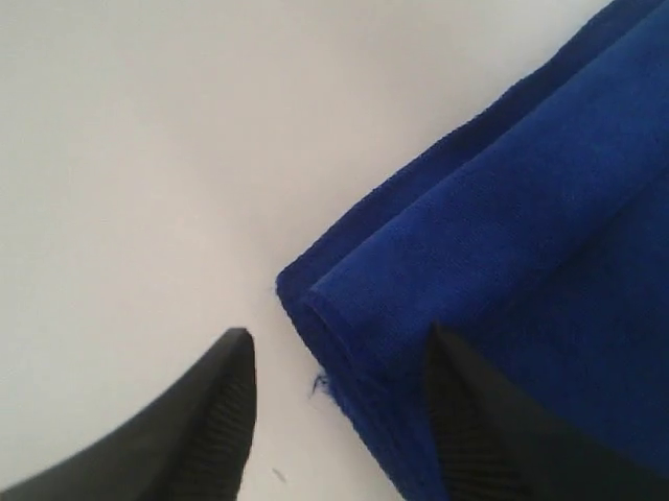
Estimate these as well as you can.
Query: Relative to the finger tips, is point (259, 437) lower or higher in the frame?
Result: Point (259, 437) is lower in the frame.
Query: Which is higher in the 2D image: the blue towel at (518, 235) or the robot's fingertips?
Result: The blue towel at (518, 235) is higher in the 2D image.
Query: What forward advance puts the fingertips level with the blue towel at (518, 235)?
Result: Counting only the direction the gripper points, the blue towel at (518, 235) is ahead of the jaw tips by 77 mm.
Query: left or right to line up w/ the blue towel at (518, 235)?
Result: In this image, the blue towel at (518, 235) sits on the gripper's right.
